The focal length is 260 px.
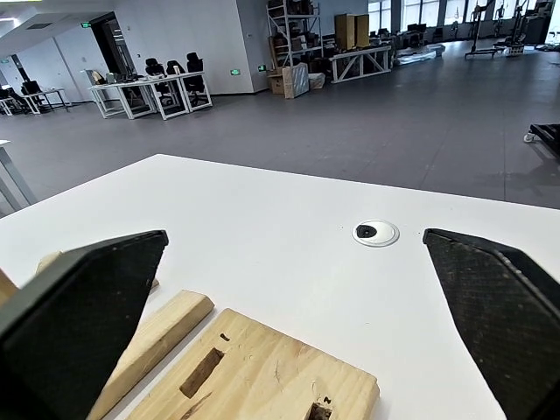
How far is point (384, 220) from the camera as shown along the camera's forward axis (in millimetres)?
363

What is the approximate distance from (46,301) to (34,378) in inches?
0.53

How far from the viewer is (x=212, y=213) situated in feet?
1.474

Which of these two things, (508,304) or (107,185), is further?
(107,185)

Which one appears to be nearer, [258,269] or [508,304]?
[508,304]

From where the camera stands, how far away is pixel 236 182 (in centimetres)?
54.4

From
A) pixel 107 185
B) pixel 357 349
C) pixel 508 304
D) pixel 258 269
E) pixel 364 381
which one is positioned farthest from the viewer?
pixel 107 185

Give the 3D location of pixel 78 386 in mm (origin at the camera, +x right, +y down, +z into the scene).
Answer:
(-45, 35, 56)

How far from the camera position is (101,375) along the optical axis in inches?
2.49

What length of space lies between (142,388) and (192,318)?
0.063 metres

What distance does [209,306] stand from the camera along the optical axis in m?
0.271

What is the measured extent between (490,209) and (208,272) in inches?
14.54

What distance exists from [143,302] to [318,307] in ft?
0.661

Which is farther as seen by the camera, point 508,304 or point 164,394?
point 164,394

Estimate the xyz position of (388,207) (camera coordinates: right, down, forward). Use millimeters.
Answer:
(141, -22, 387)

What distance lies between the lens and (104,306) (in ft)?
0.216

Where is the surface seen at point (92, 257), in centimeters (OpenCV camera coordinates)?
(-4.7, 0.8, 6.3)

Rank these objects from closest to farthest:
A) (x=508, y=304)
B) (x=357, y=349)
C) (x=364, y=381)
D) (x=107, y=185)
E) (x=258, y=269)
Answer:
1. (x=508, y=304)
2. (x=364, y=381)
3. (x=357, y=349)
4. (x=258, y=269)
5. (x=107, y=185)

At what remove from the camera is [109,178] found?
679mm

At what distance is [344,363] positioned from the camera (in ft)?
0.608

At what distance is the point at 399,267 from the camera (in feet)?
0.947

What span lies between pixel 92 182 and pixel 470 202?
2.691ft

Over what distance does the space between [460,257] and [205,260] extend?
31.7cm
